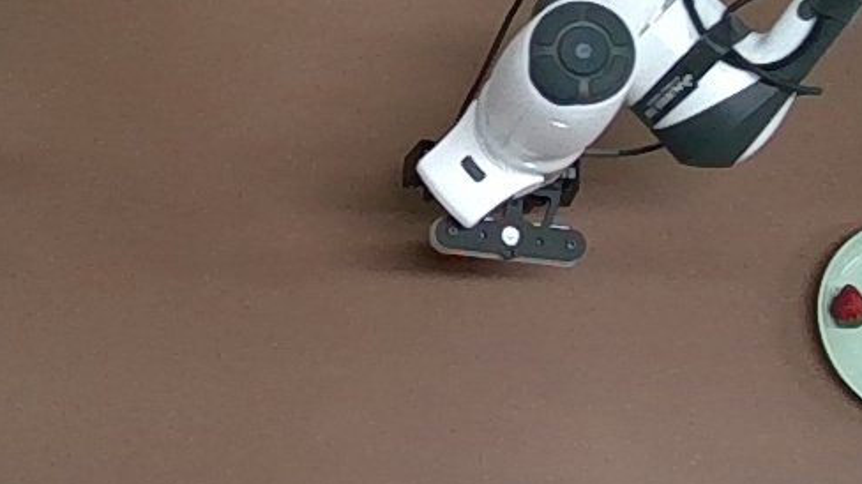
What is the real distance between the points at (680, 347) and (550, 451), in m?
0.158
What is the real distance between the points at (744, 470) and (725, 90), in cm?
41.8
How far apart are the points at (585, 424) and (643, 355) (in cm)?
8.5
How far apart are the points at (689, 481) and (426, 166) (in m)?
0.403
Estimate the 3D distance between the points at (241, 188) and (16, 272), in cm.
22.8
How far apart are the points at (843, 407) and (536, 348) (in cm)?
28.2
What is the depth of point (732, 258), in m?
1.099
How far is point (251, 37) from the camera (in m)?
1.176
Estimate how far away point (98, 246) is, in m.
1.107
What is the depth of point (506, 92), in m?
0.763
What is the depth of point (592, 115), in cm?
73.6
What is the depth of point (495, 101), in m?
0.786
